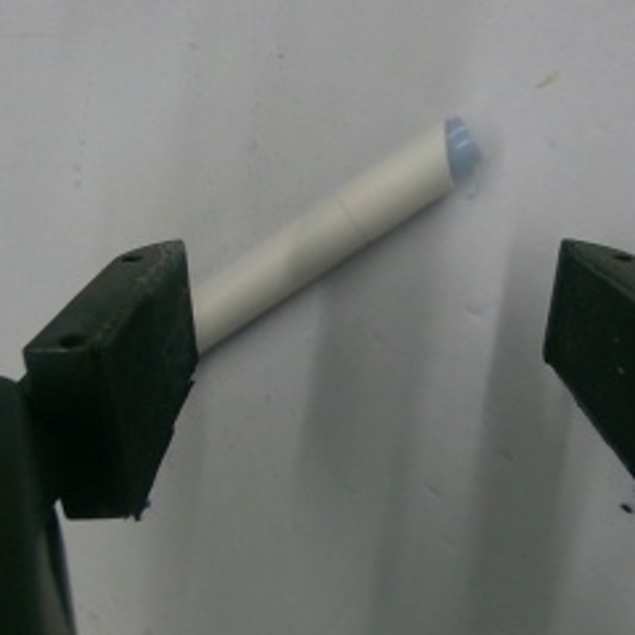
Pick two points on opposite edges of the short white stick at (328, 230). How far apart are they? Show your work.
Physical size ≈ 1.3 cm
Opposite edges: (313, 208), (347, 258)
Apparent size = √((347 - 313)² + (258 - 208)²) = 60 px
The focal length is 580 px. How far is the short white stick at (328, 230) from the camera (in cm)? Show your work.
Depth = focal length · physical size / apparent size = 580 · 1.3 / 60 = 12.6 cm
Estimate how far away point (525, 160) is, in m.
0.12
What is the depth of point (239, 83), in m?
0.13
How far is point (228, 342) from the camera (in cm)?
13.3
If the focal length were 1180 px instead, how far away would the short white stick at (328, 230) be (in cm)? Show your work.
Depth = focal length · physical size / apparent size = 1180 · 1.3 / 60 = 25.6 cm
